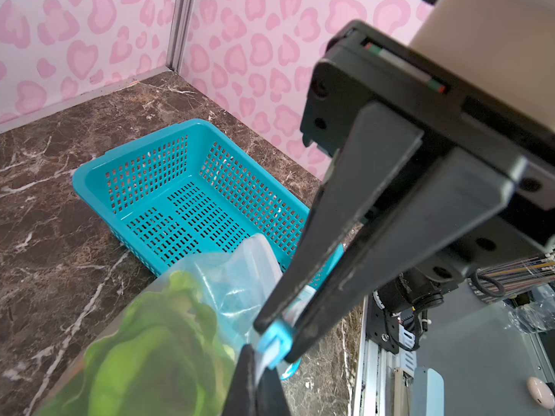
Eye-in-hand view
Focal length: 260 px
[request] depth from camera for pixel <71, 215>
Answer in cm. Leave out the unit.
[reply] 36.1
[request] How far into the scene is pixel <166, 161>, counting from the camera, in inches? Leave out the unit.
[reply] 17.1
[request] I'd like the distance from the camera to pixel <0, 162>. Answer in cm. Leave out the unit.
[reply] 35.3
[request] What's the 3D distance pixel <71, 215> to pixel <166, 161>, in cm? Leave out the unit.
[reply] 16.3
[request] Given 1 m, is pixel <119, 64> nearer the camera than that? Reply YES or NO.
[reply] YES
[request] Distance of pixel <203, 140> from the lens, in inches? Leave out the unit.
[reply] 18.8
